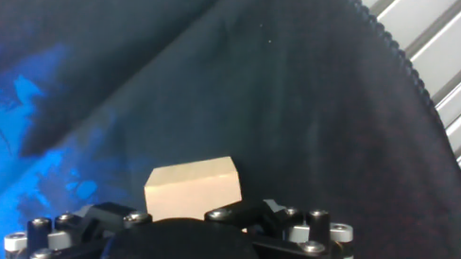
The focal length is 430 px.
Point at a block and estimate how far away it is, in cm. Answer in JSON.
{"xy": [190, 188], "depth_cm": 25.9}
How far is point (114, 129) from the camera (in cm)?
32.0
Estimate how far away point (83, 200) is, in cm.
32.0
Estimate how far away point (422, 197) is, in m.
0.311
